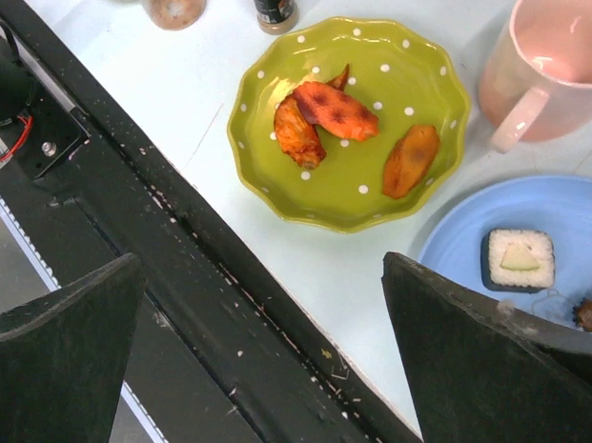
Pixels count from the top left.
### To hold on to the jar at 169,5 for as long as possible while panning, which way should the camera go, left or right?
Left.

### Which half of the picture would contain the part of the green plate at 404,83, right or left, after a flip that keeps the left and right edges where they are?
Right.

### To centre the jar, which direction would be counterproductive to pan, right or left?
Right.

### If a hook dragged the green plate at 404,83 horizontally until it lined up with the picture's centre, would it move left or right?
Left.

